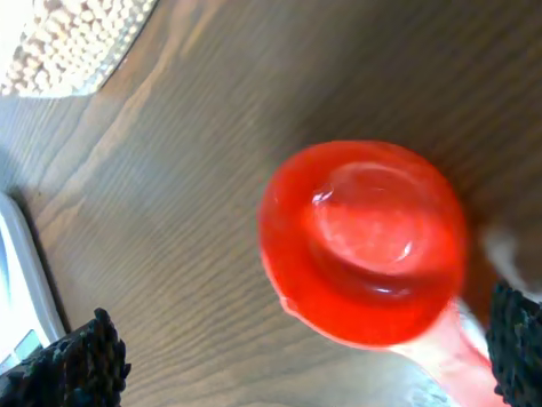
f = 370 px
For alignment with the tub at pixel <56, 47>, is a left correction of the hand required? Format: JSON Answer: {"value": true}
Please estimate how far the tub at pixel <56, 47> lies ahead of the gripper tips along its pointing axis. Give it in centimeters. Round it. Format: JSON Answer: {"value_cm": 12}
